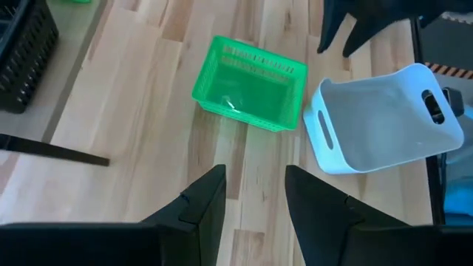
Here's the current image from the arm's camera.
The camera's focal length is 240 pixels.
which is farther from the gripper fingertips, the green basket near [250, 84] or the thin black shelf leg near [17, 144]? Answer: green basket
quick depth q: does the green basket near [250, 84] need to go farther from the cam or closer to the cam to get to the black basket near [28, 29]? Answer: closer
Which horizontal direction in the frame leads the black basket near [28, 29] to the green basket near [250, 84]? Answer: right
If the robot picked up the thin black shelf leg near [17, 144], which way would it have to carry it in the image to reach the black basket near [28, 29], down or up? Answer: up
